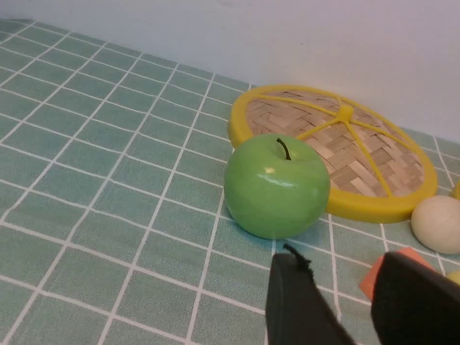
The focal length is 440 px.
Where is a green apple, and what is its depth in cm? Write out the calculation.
Position in the image: (278, 182)
Endpoints: (224, 180), (329, 193)
Size in pixels = sqrt((329 - 224)^2 + (193 - 180)^2) = 106 px
Real size ≈ 7.6 cm
Distance from the camera = focal length * real size / size in pixels = 440 * 7.6 / 106 = 31.5 cm
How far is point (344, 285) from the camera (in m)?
0.329
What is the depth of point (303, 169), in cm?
31.4
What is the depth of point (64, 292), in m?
0.270
